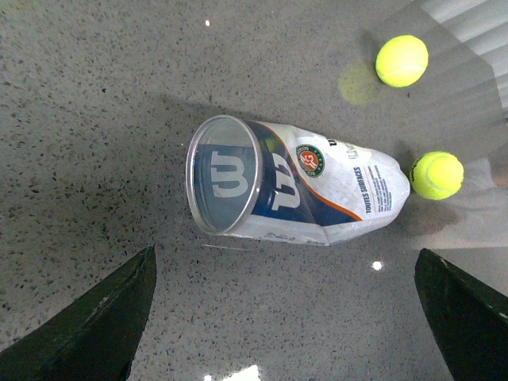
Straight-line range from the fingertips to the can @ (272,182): 8.1 centimetres.
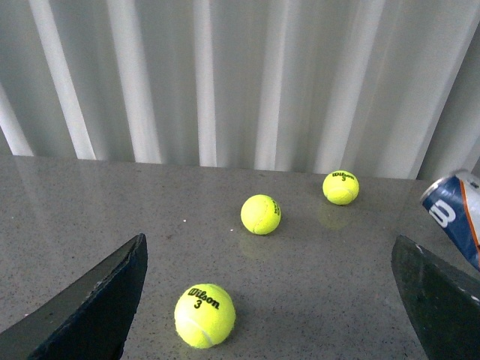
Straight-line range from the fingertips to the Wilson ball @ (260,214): 38.0 centimetres.
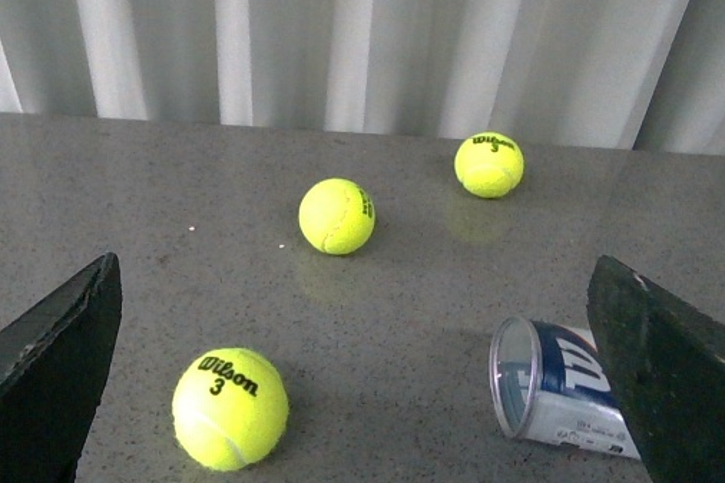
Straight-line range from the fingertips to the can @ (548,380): 28.6 centimetres.
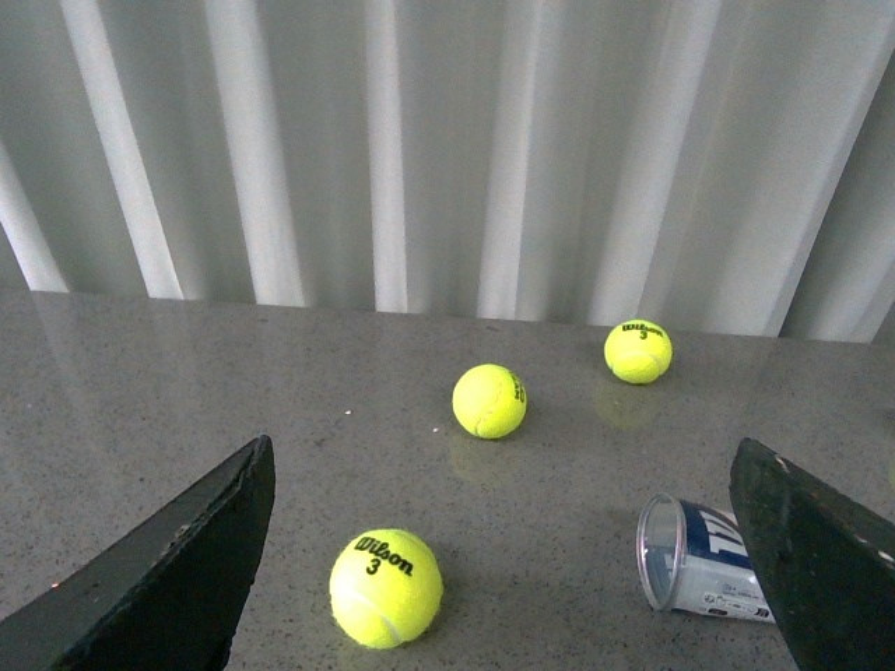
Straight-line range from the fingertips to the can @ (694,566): 28.6 centimetres.
